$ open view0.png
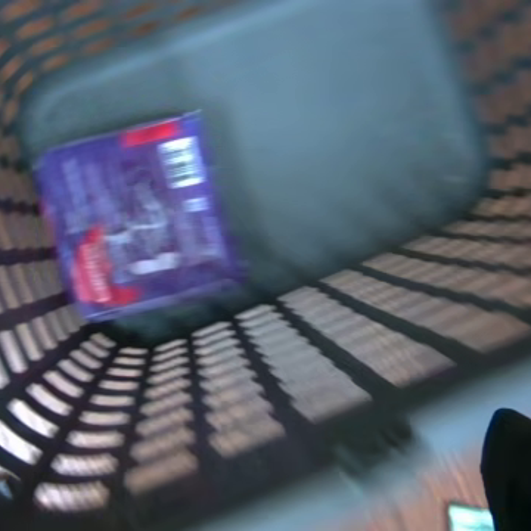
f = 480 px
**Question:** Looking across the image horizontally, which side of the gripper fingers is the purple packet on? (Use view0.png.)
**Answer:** left

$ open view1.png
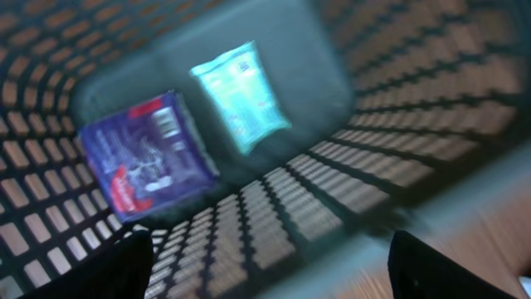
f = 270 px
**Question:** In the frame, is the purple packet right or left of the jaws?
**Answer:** left

